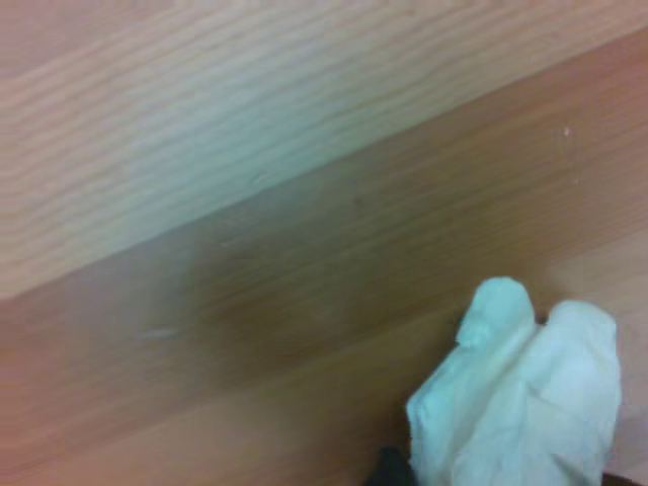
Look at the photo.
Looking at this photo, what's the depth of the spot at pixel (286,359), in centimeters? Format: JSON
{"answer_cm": 12.8}
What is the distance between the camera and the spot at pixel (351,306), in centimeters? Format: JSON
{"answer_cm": 12.6}
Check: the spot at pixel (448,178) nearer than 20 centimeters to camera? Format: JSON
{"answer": true}
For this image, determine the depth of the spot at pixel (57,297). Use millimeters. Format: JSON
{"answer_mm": 123}
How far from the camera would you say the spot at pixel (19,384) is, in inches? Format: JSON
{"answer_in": 5.0}
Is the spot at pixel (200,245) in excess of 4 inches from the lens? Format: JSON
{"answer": true}
